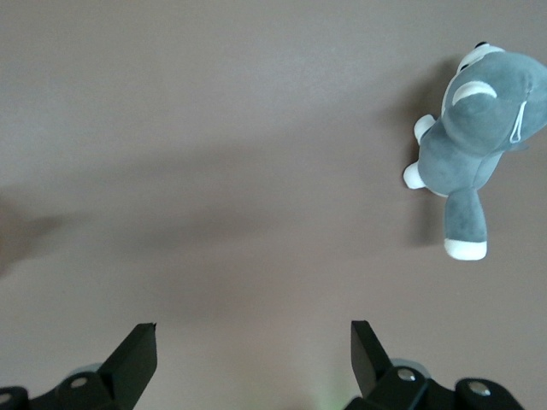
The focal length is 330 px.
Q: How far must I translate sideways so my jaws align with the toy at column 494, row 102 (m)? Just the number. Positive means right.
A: +0.247
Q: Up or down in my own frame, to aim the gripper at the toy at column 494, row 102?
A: up
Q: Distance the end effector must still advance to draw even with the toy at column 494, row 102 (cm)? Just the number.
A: 20.3
